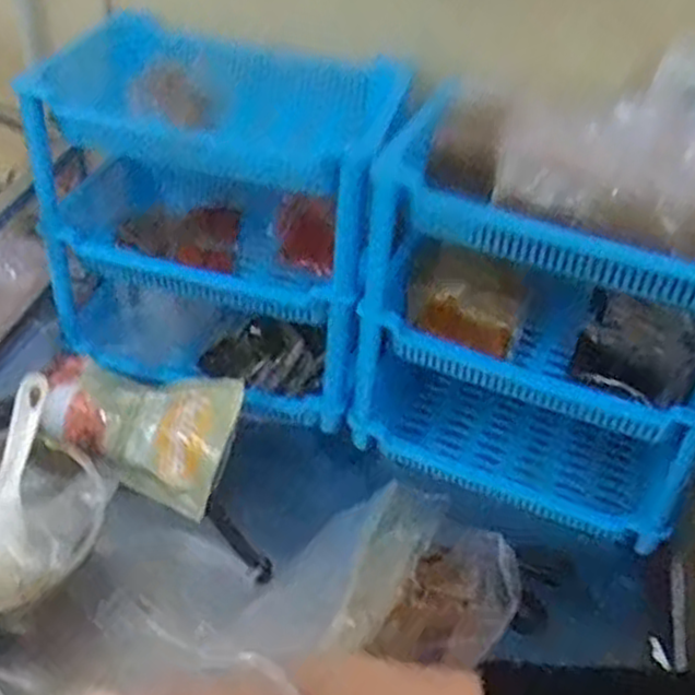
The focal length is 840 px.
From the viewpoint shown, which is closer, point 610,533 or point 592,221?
point 592,221

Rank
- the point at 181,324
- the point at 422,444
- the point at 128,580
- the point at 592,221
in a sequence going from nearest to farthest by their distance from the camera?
the point at 592,221, the point at 128,580, the point at 422,444, the point at 181,324

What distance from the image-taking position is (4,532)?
67.8 centimetres

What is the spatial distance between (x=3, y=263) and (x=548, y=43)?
0.61 meters

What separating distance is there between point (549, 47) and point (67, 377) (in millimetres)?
600

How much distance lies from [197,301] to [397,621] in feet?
1.44

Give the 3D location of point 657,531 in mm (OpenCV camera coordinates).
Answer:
(267, 159, 728)

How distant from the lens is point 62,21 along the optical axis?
0.86 m

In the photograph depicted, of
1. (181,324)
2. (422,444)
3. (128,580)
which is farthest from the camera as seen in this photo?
(181,324)

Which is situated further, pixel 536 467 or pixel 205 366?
pixel 205 366

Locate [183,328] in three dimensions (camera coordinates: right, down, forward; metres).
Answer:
(-0.174, -0.020, 0.885)

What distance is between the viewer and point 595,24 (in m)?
0.78

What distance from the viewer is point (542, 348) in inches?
29.88

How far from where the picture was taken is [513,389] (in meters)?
0.71

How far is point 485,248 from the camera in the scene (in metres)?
0.65

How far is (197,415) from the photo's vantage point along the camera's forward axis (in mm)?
794

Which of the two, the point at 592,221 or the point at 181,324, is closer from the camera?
the point at 592,221

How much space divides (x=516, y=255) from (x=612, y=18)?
0.28 meters

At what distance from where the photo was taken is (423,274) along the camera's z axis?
774 millimetres

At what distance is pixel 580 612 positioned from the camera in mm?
717

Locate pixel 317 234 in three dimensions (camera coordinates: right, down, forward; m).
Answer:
(-0.030, -0.111, 0.820)

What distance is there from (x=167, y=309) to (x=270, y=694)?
552 millimetres

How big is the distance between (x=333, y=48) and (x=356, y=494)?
1.457ft
